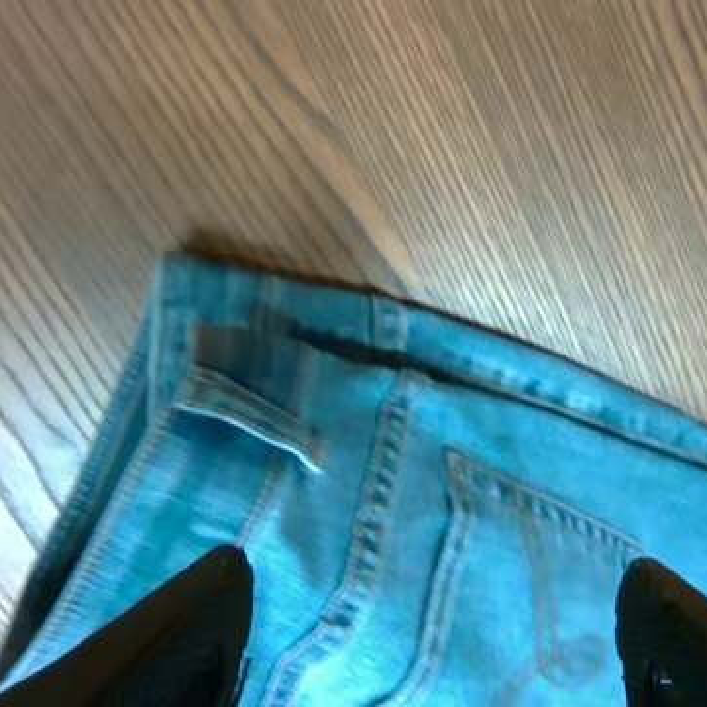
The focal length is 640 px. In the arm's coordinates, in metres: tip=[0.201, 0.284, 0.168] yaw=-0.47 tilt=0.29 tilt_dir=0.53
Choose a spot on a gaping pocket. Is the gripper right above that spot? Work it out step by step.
Gaping pocket: at (513, 649)
Spot straight below the gripper: (370, 347)
Offset right in the image ≈ 0.063 m
Offset up in the image ≈ -0.143 m
Image right, in the arm's axes = (cos(yaw), sin(yaw)) = (cos(-0.47), sin(-0.47)) = (0.892, -0.453)
Image up, in the arm's axes = (-sin(yaw), cos(yaw)) = (0.453, 0.892)
Move = offset right × image right + offset up × image up = 0.063 × (0.892, -0.453) + (-0.143) × (0.453, 0.892) = (-0.009, -0.156) m
Goal = tip + move = (0.201, 0.284) + (-0.009, -0.156) = (0.192, 0.128) m
Length of the move = √((-0.009)² + (-0.156)²) = 0.156 m
Lined up (within 0.02 m)? 0.156 ≥ 0.02, so no
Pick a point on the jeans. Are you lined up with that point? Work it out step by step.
Jeans: at (440, 480)
Spot straight below the gripper: (370, 347)
Offset right in the image ≈ 0.029 m
Offset up in the image ≈ -0.059 m
Image right, in the arm's axes = (cos(yaw), sin(yaw)) = (cos(-0.47), sin(-0.47)) = (0.892, -0.453)
Image up, in the arm's axes = (-sin(yaw), cos(yaw)) = (0.453, 0.892)
Move = offset right × image right + offset up × image up = 0.029 × (0.892, -0.453) + (-0.059) × (0.453, 0.892) = (-0.001, -0.066) m
Goal = tip + move = (0.201, 0.284) + (-0.001, -0.066) = (0.200, 0.218) m
Length of the move = √((-0.001)² + (-0.066)²) = 0.066 m
Lined up (within 0.02 m)? 0.066 ≥ 0.02, so no
